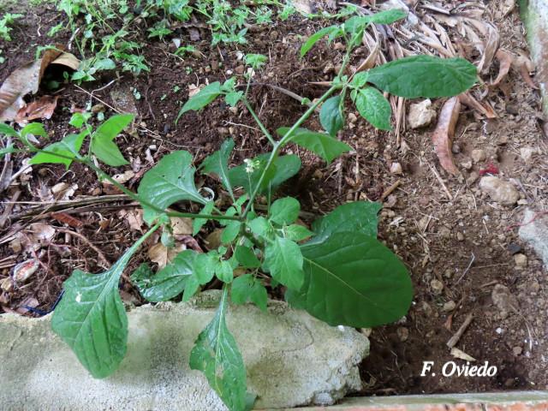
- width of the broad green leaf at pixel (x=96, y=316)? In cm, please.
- Somewhere near 7.5cm.
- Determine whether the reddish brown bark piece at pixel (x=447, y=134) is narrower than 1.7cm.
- No
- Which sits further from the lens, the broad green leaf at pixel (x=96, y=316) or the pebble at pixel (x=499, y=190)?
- It would be the pebble.
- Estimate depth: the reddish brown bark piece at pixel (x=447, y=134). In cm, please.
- Its depth is about 83.1cm.
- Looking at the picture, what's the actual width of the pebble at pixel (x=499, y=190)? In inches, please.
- I'd put it at 1.1in.
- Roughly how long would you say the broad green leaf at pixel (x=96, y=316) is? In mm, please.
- Roughly 158mm.
